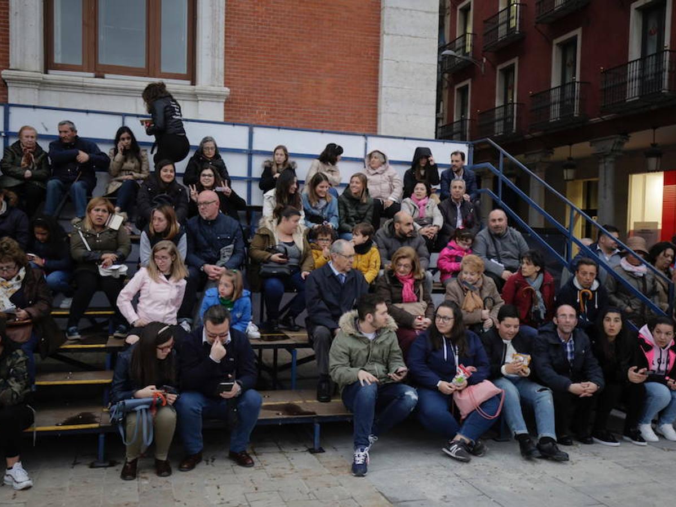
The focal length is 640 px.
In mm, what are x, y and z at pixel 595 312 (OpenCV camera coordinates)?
(2804, 642, 7014)

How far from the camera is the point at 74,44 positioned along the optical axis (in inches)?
432

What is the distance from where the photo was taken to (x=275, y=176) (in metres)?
9.51

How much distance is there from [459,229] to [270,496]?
4502 mm

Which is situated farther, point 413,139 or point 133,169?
point 413,139

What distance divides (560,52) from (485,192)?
50.3 feet

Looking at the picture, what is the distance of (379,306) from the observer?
19.3ft

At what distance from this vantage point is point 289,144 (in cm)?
1068

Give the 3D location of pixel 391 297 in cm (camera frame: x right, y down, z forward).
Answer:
(58, 48, 698)

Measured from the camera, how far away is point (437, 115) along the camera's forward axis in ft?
109

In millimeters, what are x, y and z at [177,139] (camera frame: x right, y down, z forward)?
(-2231, -1580, 8977)

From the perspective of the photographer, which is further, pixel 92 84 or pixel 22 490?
pixel 92 84

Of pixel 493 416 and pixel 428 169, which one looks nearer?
pixel 493 416

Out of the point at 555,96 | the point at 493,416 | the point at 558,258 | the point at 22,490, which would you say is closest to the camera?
the point at 22,490

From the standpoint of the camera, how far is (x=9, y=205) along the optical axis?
7142 millimetres

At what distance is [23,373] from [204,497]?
5.71 feet

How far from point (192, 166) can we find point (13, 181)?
2.30 m

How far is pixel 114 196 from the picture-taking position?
29.3ft

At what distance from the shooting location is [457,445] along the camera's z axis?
5.89 m

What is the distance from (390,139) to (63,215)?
5.45 metres

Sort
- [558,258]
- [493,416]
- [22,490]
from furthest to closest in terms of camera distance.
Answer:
[558,258] > [493,416] > [22,490]

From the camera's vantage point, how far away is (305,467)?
5583mm

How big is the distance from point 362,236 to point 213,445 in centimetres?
283
